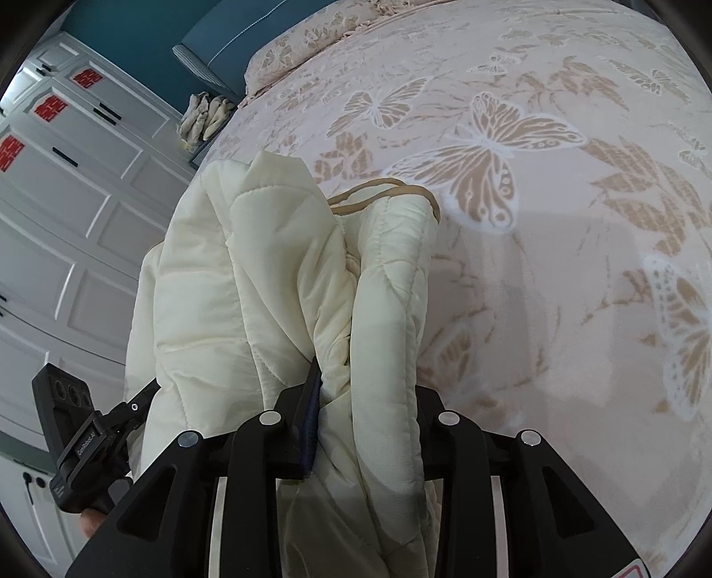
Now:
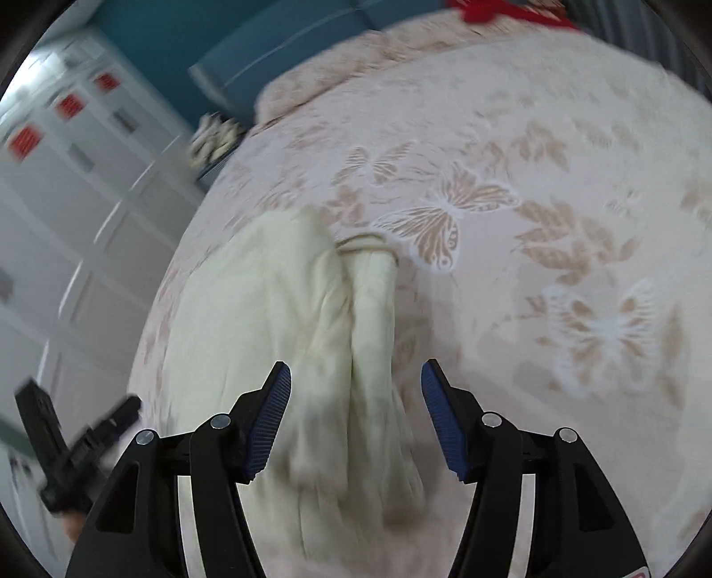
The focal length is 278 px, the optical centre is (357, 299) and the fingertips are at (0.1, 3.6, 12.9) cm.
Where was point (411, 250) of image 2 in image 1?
[447, 201]
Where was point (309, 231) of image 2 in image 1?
[281, 180]
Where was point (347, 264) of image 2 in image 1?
[350, 225]
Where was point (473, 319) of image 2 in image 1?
[555, 305]
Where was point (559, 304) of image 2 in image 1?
[663, 283]
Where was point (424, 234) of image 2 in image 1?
[463, 179]
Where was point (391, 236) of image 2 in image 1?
[414, 183]
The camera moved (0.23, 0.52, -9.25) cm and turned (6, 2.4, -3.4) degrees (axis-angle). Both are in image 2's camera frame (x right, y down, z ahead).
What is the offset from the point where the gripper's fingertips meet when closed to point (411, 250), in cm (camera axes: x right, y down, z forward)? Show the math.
In image 1: (447, 201)
Lens distortion: too large to triangulate
Depth: about 27.7 cm
Right of the camera: about 5.5 cm
Down from the camera: about -5.0 cm
Offset = (right, down, depth) - fingertips = (5.5, -5.0, 27.7) - (0.1, 3.6, 12.9) = (5.4, -8.6, 14.8) cm
Between the fingers? no
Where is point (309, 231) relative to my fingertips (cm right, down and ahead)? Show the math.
In image 1: (281, 180)
Lens distortion: too large to triangulate
Depth: about 20.1 cm
Right of the camera: about -3.6 cm
Down from the camera: about -5.0 cm
Offset = (right, down, depth) - fingertips = (-3.6, -5.0, 20.1) - (0.1, 3.6, 12.9) = (-3.7, -8.6, 7.2) cm
Between the fingers? no
